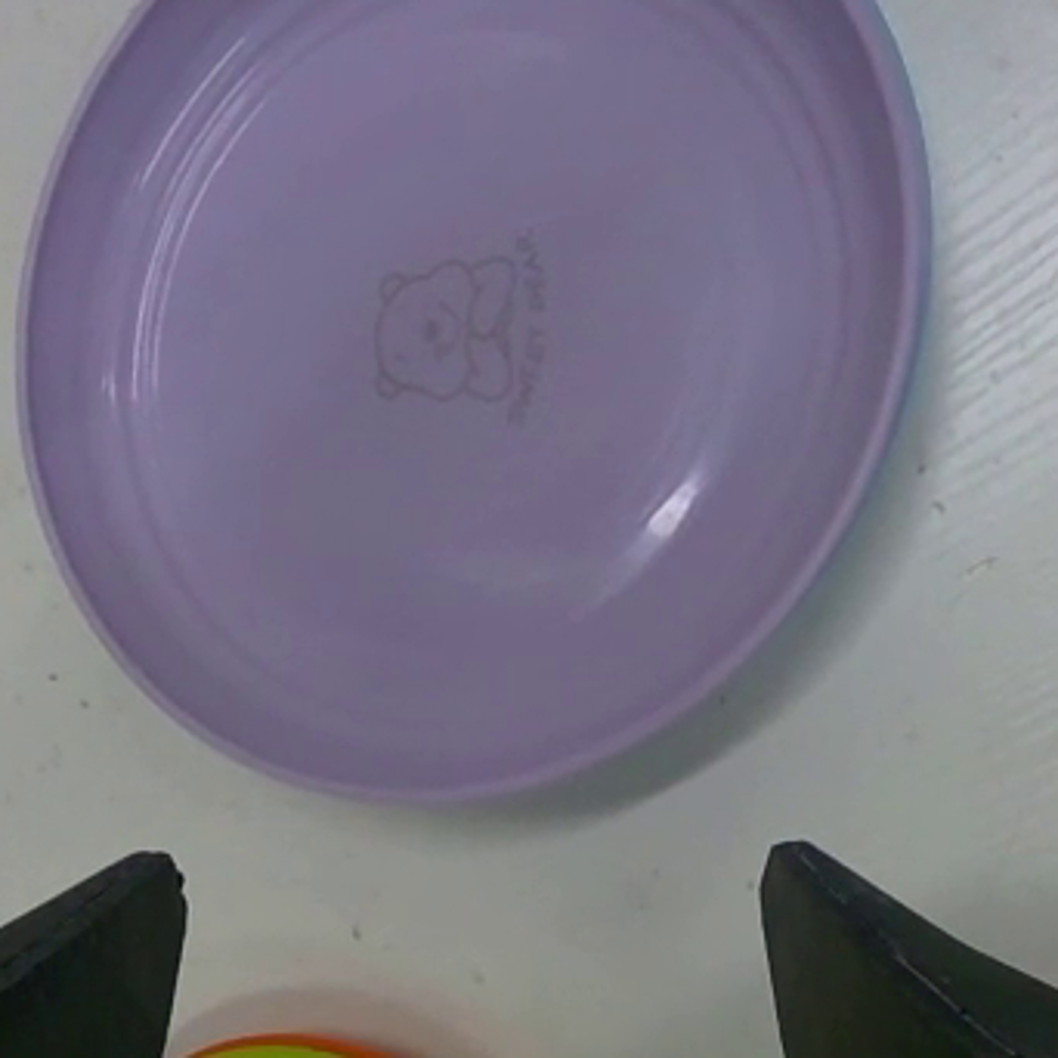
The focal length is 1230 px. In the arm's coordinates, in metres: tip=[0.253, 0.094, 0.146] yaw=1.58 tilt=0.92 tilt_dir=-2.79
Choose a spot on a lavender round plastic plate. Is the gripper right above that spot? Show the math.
Lavender round plastic plate: pixel (481, 369)
Going straight down, the gripper lands at: (725, 788)
Offset right in the picture ≈ -0.050 m
Offset up in the picture ≈ 0.091 m
Picture right, in the arm's axes = (cos(yaw), sin(yaw)) = (cos(1.58), sin(1.58)) = (-0.009, 1.000)
Picture up, in the arm's axes = (-sin(yaw), cos(yaw)) = (-1.000, -0.009)
Move = offset right × picture right + offset up × picture up = -0.050 × (-0.009, 1.000) + 0.091 × (-1.000, -0.009) = (-0.091, -0.051) m
Goal = tip + move = (0.253, 0.094) + (-0.091, -0.051) = (0.162, 0.043) m
Length of the move = √((-0.091)² + (-0.051)²) = 0.104 m
Lined up (within 0.02 m)? 0.104 ≥ 0.02, so no
